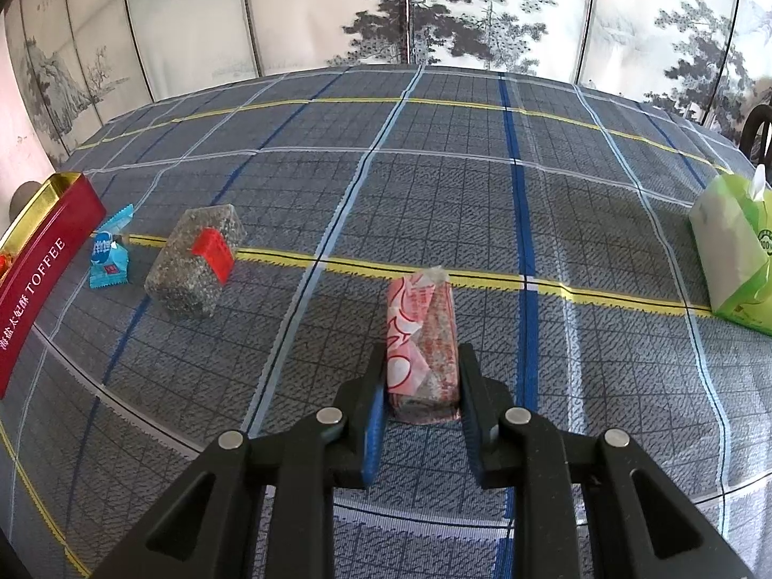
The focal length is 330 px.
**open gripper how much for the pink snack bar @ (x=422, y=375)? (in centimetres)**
2.2 centimetres

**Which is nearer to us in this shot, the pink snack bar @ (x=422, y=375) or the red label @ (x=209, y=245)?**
The pink snack bar

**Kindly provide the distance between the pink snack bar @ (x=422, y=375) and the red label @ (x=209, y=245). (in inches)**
4.8 inches

